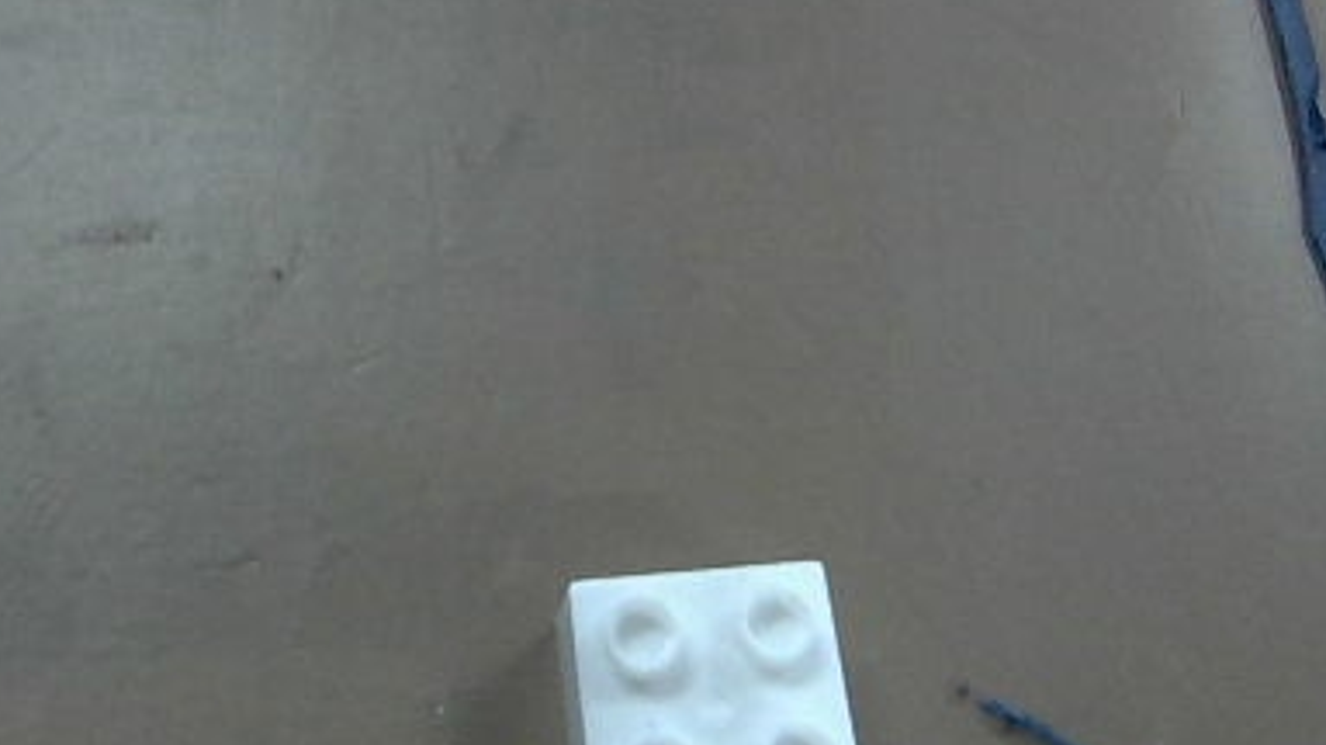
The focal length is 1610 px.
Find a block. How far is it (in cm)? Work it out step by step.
Location: (711, 725)
Opposite edges: (567, 730), (846, 700)
Span in the image = √((846 - 567)² + (730 - 700)²) = 281 px
True span ≈ 3.3 cm
Depth = focal length × true span / span in the image = 1610 × 3.3 / 281 = 18.9 cm
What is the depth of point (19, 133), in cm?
23.5
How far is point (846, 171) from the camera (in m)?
0.24
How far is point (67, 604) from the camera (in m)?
0.21
